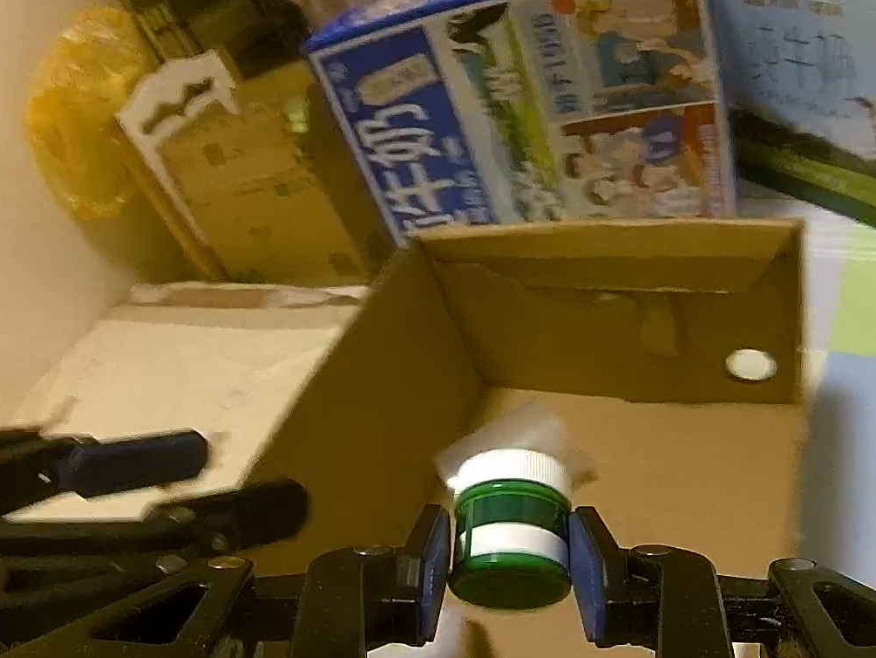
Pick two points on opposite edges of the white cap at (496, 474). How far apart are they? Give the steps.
Physical size: about 2.6 cm
Edge pixels: (454, 474), (569, 474)
Size in the image = 569 - 454 = 115 px
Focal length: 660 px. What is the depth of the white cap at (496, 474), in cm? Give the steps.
Distance from the camera = focal length * physical size / size in the image = 660 * 2.6 / 115 = 14.9 cm
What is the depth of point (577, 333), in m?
0.372
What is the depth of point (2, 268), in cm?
117.7
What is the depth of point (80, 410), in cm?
116.4
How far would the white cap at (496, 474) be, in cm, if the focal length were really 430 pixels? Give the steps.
Distance from the camera = focal length * physical size / size in the image = 430 * 2.6 / 115 = 9.7 cm
